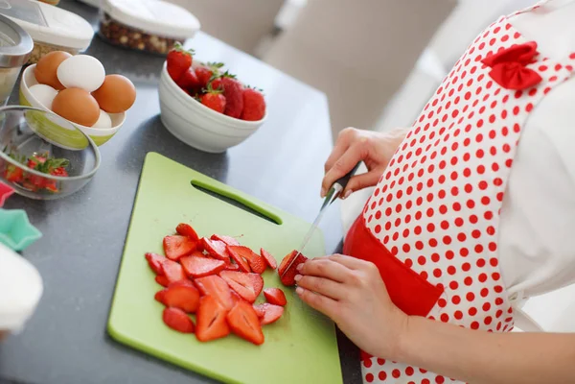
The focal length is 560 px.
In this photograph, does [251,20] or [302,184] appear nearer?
[302,184]

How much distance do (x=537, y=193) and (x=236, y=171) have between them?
2.07 feet

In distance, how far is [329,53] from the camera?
249 cm

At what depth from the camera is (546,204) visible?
2.57 feet

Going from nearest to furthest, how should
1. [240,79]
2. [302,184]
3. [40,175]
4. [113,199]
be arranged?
[40,175] < [113,199] < [302,184] < [240,79]

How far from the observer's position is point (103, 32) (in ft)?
4.48

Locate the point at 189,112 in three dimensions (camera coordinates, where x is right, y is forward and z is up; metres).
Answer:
(-0.20, 1.12, 0.16)

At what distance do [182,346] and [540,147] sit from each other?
555mm

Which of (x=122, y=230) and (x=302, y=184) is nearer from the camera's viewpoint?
(x=122, y=230)

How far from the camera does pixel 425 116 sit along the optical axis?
3.26 feet

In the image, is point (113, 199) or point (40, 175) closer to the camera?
point (40, 175)

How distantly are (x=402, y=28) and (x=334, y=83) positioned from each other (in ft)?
1.21

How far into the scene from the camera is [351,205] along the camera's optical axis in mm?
3020

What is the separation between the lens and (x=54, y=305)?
670mm

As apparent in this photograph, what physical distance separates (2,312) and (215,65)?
0.80 metres

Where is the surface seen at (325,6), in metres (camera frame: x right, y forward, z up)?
(0.16, 2.40, 0.79)

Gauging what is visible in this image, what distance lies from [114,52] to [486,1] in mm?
2257

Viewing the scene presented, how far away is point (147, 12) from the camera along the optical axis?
141cm

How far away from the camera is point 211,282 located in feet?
2.59

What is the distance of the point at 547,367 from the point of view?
2.50 feet

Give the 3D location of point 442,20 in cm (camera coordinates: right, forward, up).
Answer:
(66, 240, 73)

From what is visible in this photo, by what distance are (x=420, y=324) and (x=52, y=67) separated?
73cm

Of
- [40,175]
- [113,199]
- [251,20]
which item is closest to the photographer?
[40,175]
